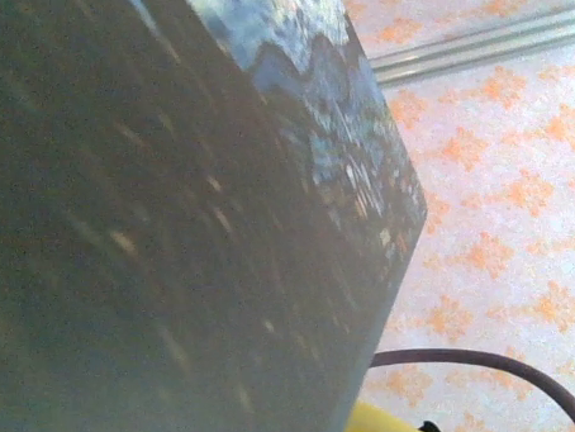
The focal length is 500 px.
The point at [521, 104] — depth (cm)? Answer: 66.7 cm or so.
Straight-line distance, the point at [521, 104] to the point at [409, 138] (cm)? Answer: They're about 14.3 cm apart.
distance from camera to the point at [570, 207] (cm)? Answer: 63.4 cm.
Compute the depth of the point at [422, 327] in camera coordinates. (in cm) Answer: Close to 64.7 cm.
